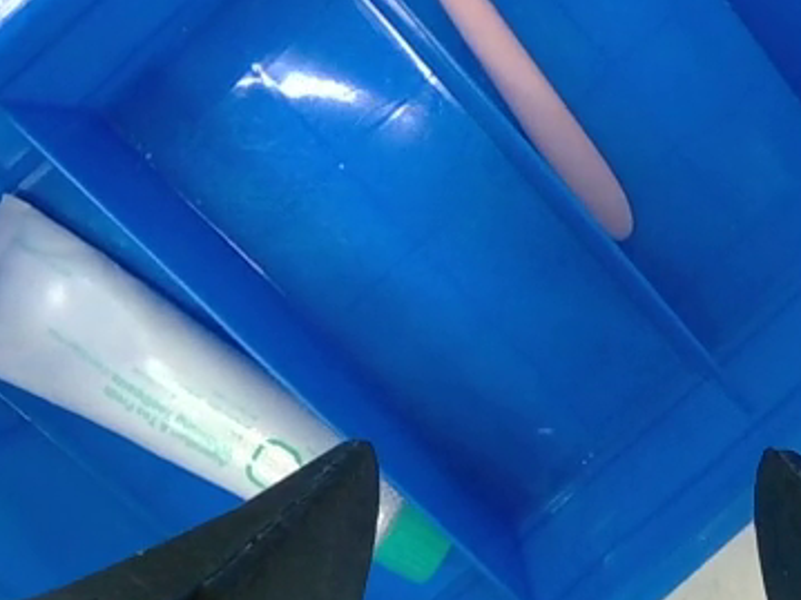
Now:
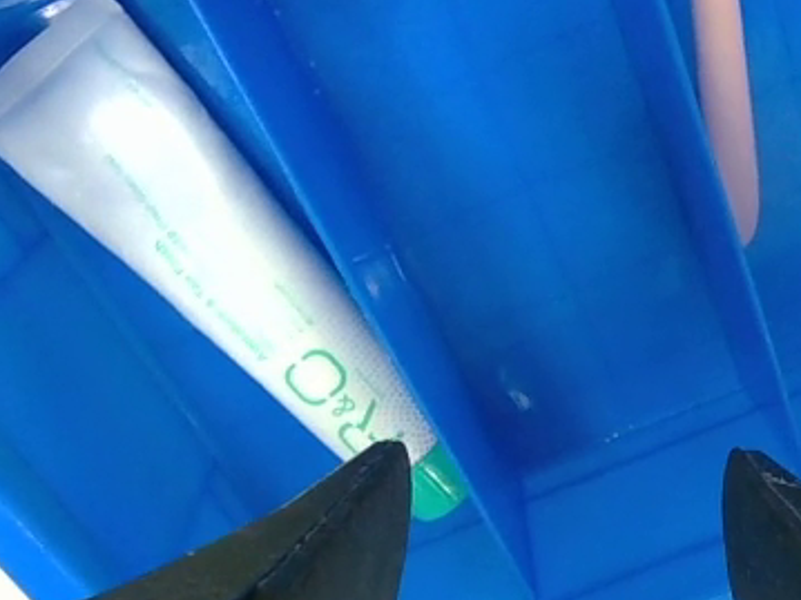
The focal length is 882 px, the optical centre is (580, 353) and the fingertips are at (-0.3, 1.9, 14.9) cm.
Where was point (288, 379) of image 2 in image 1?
[249, 475]
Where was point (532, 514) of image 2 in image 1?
[526, 550]
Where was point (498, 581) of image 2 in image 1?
out of view
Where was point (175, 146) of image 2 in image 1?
[99, 302]
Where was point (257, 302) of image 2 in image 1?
[204, 414]
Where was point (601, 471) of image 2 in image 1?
[581, 488]
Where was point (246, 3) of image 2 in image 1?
[129, 171]
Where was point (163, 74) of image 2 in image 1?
[76, 247]
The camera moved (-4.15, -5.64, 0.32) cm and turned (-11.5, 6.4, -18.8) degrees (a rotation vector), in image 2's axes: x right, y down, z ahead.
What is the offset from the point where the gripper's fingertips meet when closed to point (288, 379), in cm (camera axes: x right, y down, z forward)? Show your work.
Same point in image 1: (249, 475)
Lens distortion: small
With the camera's turn undone = (249, 475) rotated by (11.5, -6.4, 18.8) degrees = (137, 166)
Parallax in y = 166 - 379 = -213 px
Pixels from centre = 166 - 353 = -187 px
Depth = (focal length * move down - pixels from centre * move ahead) / parallax = (882 * (-5.64) - (-187) * 0.32) / (-213) = (-4974.48 - (-59.84)) / (-213) = -4914.64 / (-213) = 23.1 cm
Right of the camera = (x - centre x) * depth / focal length = (288 - 580) * 23.1 / 882 = -7.6 cm
Down from the camera = (y - centre y) * depth / focal length = (379 - 353) * 23.1 / 882 = 0.7 cm
From the fingertips = (right, down, depth) - fingertips = (-7.6, 0.7, 23.1) - (-0.3, 1.9, 14.9) = (-7.3, -1.2, 8.2) cm
Between the fingers? no
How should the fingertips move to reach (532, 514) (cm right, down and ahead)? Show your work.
Same point in image 1: (526, 550)
Lens distortion: small
With the camera's turn undone = (526, 550) rotated by (11.5, -6.4, 18.8) degrees = (398, 331)
Parallax in y = 331 - 514 = -183 px
Pixels from centre = 331 - 353 = -22 px
Depth = (focal length * move down - pixels from centre * move ahead) / parallax = (882 * (-5.64) - (-22) * 0.32) / (-183) = (-4974.48 - (-7.04)) / (-183) = -4967.44 / (-183) = 27.1 cm
Right of the camera = (x - centre x) * depth / focal length = (532 - 580) * 27.1 / 882 = -1.5 cm
Down from the camera = (y - centre y) * depth / focal length = (514 - 353) * 27.1 / 882 = 4.9 cm
From the fingertips = (right, down, depth) - fingertips = (-1.5, 4.9, 27.1) - (-0.3, 1.9, 14.9) = (-1.2, 3.0, 12.2) cm
Between the fingers? no
